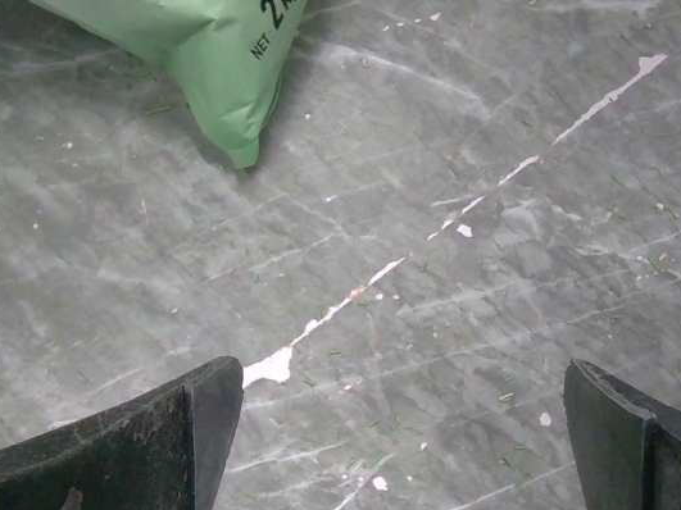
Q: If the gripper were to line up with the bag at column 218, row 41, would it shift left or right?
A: Should be left.
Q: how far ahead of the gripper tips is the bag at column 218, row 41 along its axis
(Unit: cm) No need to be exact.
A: 16 cm or so.
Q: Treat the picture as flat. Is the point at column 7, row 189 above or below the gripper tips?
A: The point at column 7, row 189 appears above the gripper tips in the picture.
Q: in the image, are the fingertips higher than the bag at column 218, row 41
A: No.
